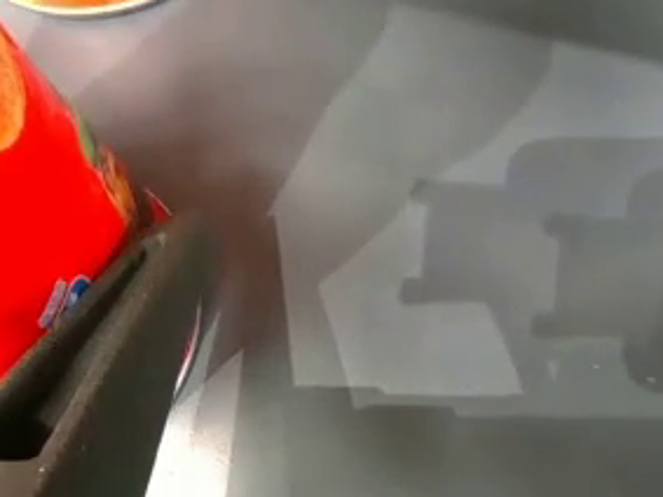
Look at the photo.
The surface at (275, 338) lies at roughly 14.7 centimetres from the camera.
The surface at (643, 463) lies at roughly 13.1 centimetres from the camera.
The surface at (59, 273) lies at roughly 11.4 centimetres from the camera.
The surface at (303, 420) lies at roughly 14.1 centimetres from the camera.
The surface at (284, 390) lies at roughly 14.3 centimetres from the camera.
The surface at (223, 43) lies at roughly 17.2 centimetres from the camera.
